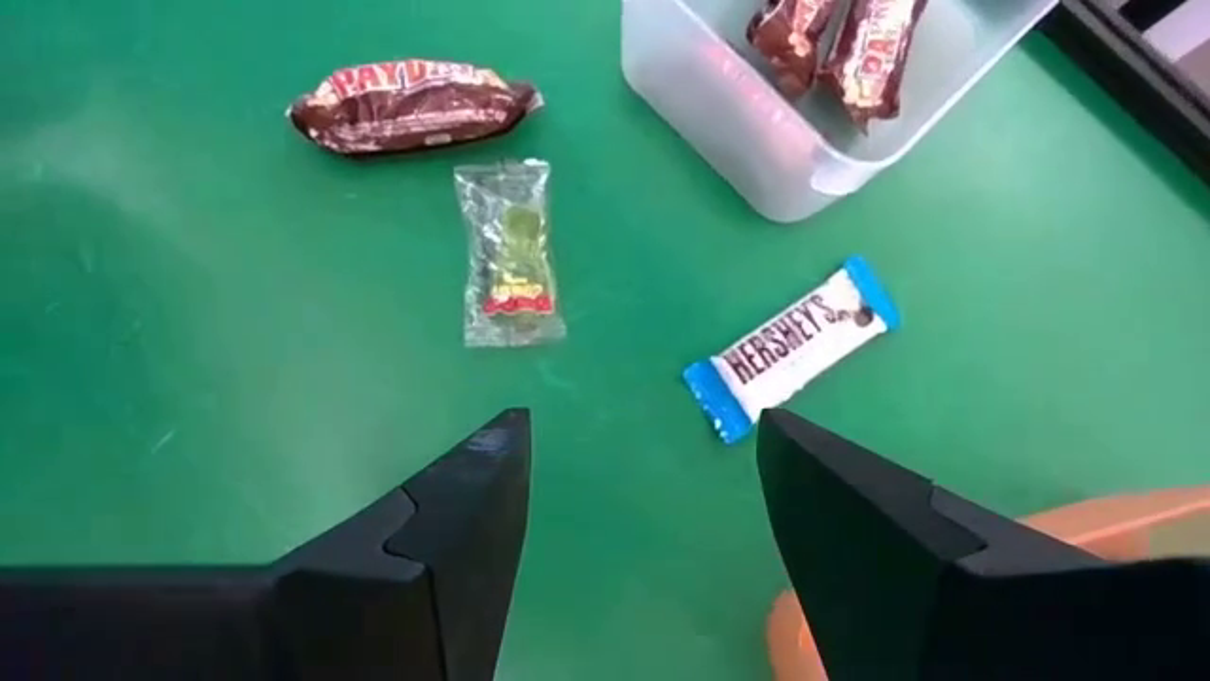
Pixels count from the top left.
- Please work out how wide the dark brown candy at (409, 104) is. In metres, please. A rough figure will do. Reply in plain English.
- 0.03 m or so.
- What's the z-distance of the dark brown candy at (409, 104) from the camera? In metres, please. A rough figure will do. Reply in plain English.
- Approximately 0.23 m.
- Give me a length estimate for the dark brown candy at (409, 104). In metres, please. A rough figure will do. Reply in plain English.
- About 0.09 m, I think.
